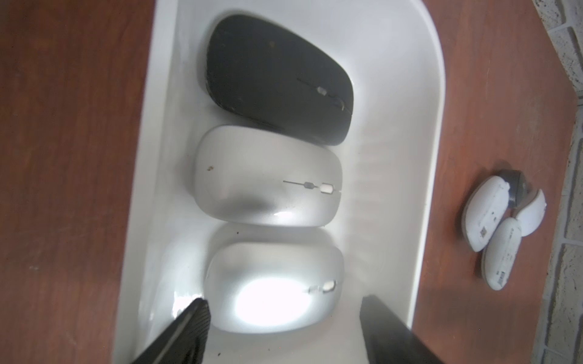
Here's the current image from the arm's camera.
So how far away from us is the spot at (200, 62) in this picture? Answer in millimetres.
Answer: The spot at (200, 62) sits about 118 mm away.
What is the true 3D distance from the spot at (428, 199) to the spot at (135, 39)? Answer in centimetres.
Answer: Looks like 19.5 cm.
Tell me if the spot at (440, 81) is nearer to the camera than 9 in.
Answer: yep
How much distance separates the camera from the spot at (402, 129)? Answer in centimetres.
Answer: Somewhere near 14.9 cm.
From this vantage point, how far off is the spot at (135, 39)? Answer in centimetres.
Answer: Estimated at 11.0 cm.
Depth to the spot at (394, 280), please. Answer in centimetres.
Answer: About 14.5 cm from the camera.
